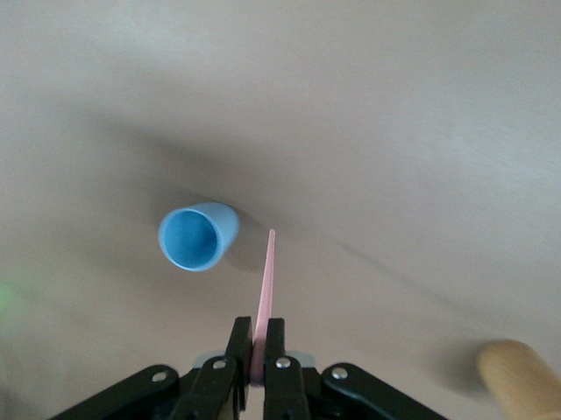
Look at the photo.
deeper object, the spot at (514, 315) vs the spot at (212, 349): the spot at (212, 349)
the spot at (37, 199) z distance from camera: 22.0 inches
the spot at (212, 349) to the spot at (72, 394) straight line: 12.5 inches
